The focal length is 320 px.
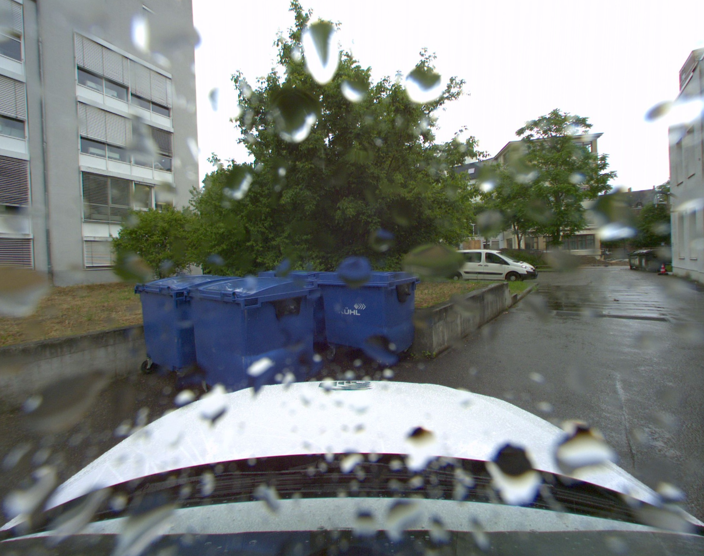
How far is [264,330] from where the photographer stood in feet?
9.95

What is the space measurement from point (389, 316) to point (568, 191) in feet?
99.8

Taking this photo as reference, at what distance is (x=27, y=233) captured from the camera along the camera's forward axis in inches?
475

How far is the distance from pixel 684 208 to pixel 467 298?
1690cm

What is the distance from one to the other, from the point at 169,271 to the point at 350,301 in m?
11.4

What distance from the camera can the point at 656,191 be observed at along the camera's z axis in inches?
615

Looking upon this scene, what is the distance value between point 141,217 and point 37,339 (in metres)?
9.68

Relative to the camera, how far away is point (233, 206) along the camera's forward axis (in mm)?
8305

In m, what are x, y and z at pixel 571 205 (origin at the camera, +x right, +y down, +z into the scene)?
(18.90, -6.18, 27.74)

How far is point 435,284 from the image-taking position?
9046 mm

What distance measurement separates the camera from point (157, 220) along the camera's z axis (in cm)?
1201

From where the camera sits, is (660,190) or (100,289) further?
(660,190)

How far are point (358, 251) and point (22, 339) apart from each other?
676 cm

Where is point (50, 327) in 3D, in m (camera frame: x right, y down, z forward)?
(-4.62, 0.74, 4.69)

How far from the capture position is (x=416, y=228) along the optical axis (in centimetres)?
1016

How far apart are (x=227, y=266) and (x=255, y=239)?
1468 mm

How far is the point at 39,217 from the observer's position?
40.3 ft

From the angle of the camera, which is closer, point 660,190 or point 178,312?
point 178,312

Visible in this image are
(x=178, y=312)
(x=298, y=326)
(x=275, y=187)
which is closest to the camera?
(x=298, y=326)

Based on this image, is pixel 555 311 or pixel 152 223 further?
pixel 152 223

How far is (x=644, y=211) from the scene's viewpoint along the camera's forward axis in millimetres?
57103

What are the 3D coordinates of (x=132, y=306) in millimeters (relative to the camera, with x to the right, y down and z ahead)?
(-4718, 608, 6628)

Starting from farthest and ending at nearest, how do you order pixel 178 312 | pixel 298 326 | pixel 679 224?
1. pixel 679 224
2. pixel 178 312
3. pixel 298 326
